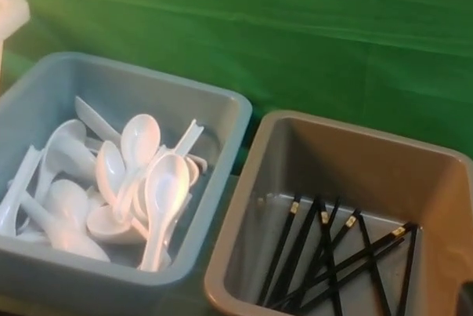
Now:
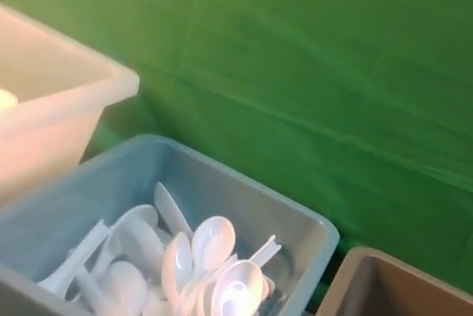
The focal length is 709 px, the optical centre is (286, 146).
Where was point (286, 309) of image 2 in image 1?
[209, 189]
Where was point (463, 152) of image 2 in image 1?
[343, 6]
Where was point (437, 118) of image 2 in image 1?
out of view
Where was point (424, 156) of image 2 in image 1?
[310, 17]
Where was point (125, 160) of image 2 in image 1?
[36, 87]
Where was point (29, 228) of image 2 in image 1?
out of view
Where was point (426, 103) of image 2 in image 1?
out of view
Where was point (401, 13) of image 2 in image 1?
out of view
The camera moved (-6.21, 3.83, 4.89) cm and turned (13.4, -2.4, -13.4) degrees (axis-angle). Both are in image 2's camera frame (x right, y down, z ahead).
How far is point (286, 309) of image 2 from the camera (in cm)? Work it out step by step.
Match in image 1: (209, 189)
Lens distortion: small
With the camera's turn undone = (209, 189) rotated by (-13.4, 2.4, 13.4) degrees = (208, 342)
Disparity in x = 208 − 286 = -78 px
Pixels from centre = 208 − 286 = -78 px
Depth = (focal length × move right − pixels from centre × move ahead) / disparity = (709 × (-6.21) − (-78) × 4.89) / (-78) = (-4402.89 − (-381.42)) / (-78) = -4021.47 / (-78) = 51.6 cm
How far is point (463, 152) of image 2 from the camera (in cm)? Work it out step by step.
Match in image 1: (343, 6)
Lens distortion: small
With the camera's turn undone = (343, 6) rotated by (-13.4, 2.4, 13.4) degrees = (383, 192)
Disparity in x = 383 − 463 = -80 px
Pixels from centre = 383 − 286 = 97 px
Depth = (focal length × move right − pixels from centre × move ahead) / disparity = (709 × (-6.21) − 97 × 4.89) / (-80) = (-4402.89 − 474.33) / (-80) = -4877.22 / (-80) = 61.0 cm
